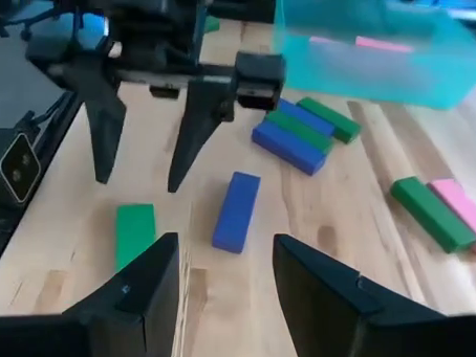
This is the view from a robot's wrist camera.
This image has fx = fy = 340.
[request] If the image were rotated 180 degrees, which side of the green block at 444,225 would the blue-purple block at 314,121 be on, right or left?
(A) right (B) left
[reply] A
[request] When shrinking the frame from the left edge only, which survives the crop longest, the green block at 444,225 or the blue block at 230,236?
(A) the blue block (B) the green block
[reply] B
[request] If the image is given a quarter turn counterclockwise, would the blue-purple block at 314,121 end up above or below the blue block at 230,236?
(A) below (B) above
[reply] B
